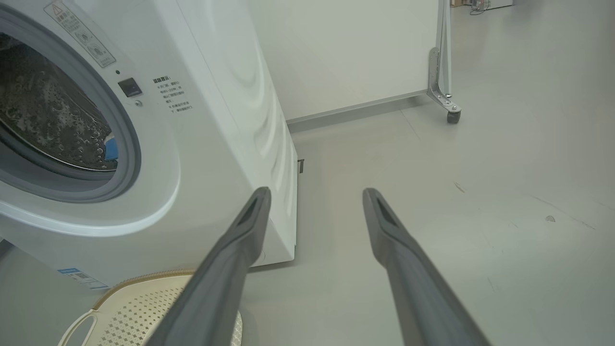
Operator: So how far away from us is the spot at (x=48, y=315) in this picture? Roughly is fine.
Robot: ~0.63 meters
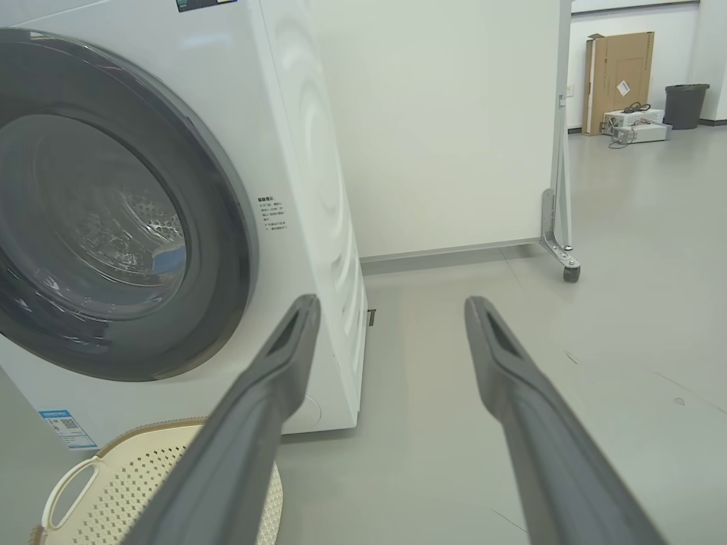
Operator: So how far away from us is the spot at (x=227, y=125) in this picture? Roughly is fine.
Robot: ~0.44 meters
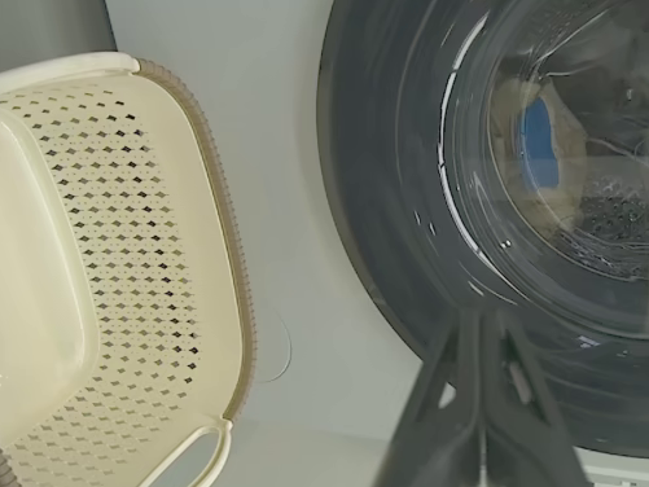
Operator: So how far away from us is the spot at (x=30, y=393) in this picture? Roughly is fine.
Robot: ~0.52 meters
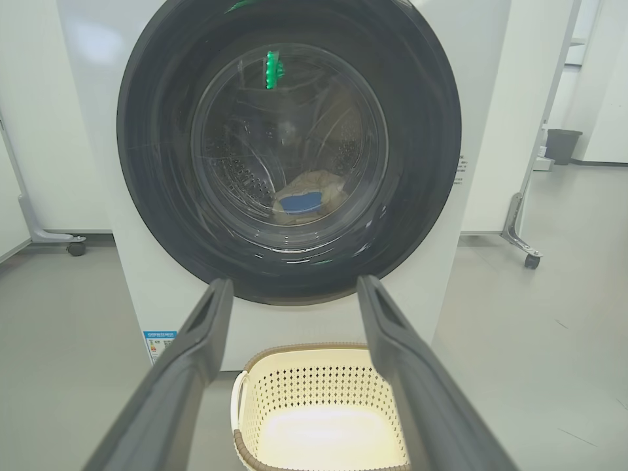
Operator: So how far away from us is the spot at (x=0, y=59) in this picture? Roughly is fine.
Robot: ~0.89 meters
